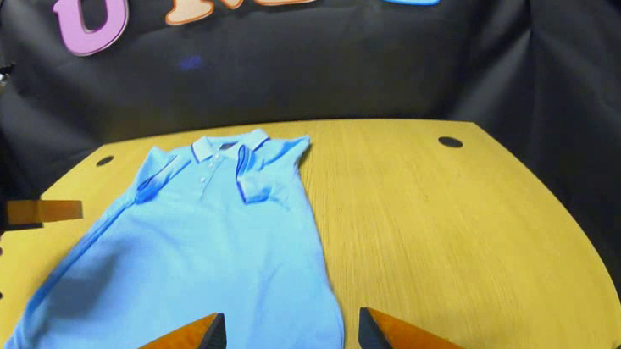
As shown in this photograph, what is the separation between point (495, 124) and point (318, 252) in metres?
0.727

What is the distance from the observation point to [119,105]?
0.590 m

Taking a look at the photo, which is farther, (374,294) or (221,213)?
(221,213)

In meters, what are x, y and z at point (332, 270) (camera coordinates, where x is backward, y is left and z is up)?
(-0.257, -0.023, -0.109)

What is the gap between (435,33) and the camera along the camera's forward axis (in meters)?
0.530

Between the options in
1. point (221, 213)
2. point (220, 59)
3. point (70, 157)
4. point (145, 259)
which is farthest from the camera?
point (70, 157)

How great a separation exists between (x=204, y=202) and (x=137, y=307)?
0.657 feet

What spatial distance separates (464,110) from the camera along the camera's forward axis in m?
0.648

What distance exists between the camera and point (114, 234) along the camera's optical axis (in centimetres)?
31.9

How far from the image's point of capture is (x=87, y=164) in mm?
565

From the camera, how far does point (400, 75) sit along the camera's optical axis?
592 mm

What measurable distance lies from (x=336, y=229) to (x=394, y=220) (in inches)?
2.87

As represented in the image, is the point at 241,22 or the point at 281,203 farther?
the point at 241,22

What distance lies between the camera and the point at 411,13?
0.504 metres

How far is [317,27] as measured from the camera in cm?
52.7

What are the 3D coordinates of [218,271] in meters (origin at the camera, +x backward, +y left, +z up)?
(-0.265, 0.100, -0.118)

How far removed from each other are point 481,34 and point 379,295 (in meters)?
0.768
